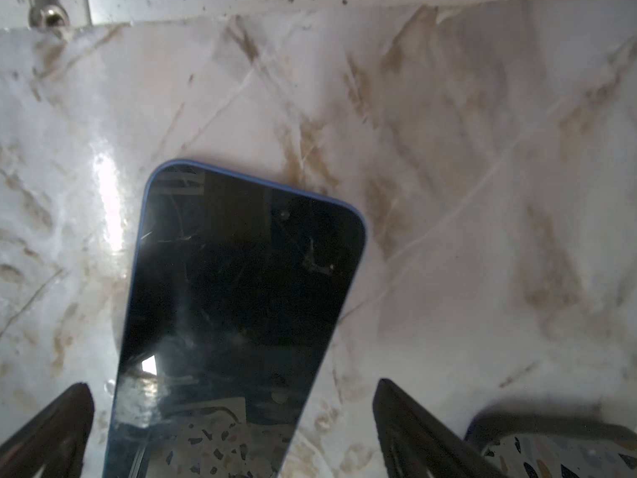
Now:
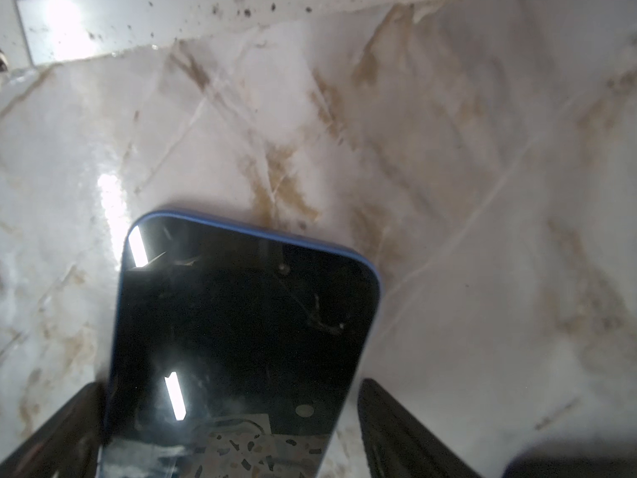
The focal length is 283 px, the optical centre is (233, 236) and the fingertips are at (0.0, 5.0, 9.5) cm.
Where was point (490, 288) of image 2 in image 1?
[475, 260]
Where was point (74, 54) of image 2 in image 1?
[134, 18]
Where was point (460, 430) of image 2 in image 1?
[435, 386]
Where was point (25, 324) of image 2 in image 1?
[68, 261]
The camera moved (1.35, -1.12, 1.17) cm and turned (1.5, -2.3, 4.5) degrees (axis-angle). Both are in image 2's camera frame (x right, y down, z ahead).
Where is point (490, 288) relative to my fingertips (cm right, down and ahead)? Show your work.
Same point in image 1: (475, 260)
Lens distortion: small
Without the rotation = (475, 260) rotated by (-1.5, 2.3, -4.5) degrees = (497, 248)
Shift in y = 248 - 288 = -40 px
Pixels from centre = 248 - 236 = 12 px
Depth = (focal length · move down - pixels from centre · move ahead) / shift = (283 · (-1.12) - 12 · 1.17) / (-40) = (-316.96 - 14.04) / (-40) = -331 / (-40) = 8.3 cm
Right of the camera = (x - centre x) · depth / focal length = (490 - 233) · 8.3 / 283 = 7.5 cm
Down from the camera = (y - centre y) · depth / focal length = (288 - 236) · 8.3 / 283 = 1.5 cm
From the fingertips = (right, down, depth) - fingertips = (7.5, 1.5, 8.3) - (0.0, 5.0, 9.5) = (7.5, -3.5, -1.2) cm
Between the fingers? no
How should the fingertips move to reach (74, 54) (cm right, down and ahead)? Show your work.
Same point in image 1: (134, 18)
Lens distortion: small
Without the rotation = (134, 18) rotated by (-1.5, 2.3, -4.5) degrees = (132, 40)
Shift in x = 132 - 74 = 58 px
Pixels from centre = 132 - 233 = -101 px
Depth = (focal length · move right - pixels from centre · move ahead) / shift = (283 · 1.35 - (-101) · 1.17) / 58 = (382.05 - (-118.17)) / 58 = 500.22 / 58 = 8.6 cm
Right of the camera ≈ -4.8 cm
Down from the camera ≈ -5.2 cm
From the fingertips = (right, down, depth) - fingertips = (-4.8, -5.2, 8.6) - (0.0, 5.0, 9.5) = (-4.8, -10.2, -0.9) cm
Between the fingers? no
